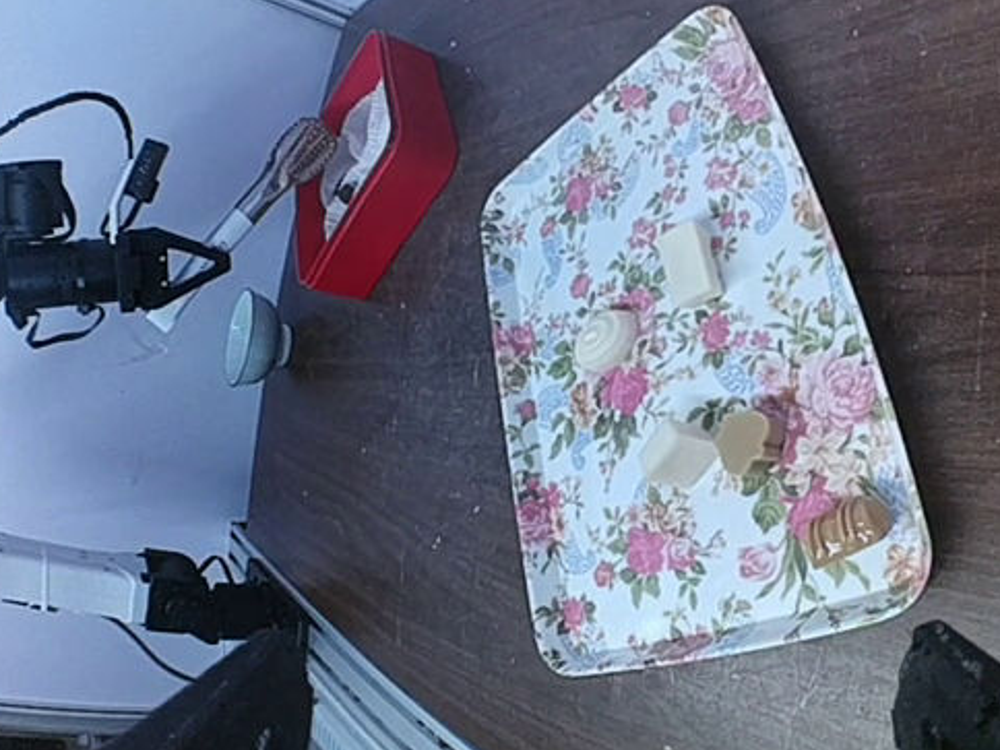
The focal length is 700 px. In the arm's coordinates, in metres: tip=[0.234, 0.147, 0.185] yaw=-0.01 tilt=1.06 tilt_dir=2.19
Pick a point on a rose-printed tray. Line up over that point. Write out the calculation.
Rose-printed tray: pixel (647, 575)
Spot straight below the gripper: (971, 583)
Offset right in the picture ~ -0.149 m
Offset up in the picture ~ 0.012 m
Picture right, in the arm's axes = (cos(yaw), sin(yaw)) = (cos(-0.01), sin(-0.01)) = (1.000, -0.010)
Picture up, in the arm's axes = (-sin(yaw), cos(yaw)) = (0.010, 1.000)
Move = offset right * picture right + offset up * picture up = -0.149 * (1.000, -0.010) + 0.012 * (0.010, 1.000) = (-0.149, 0.013) m
Goal = tip + move = (0.234, 0.147) + (-0.149, 0.013) = (0.085, 0.160) m
Distance to move = sqrt((-0.149)**2 + 0.013**2) = 0.150 m
Lined up to begin with (within 0.02 m)? 0.150 >= 0.02, so no
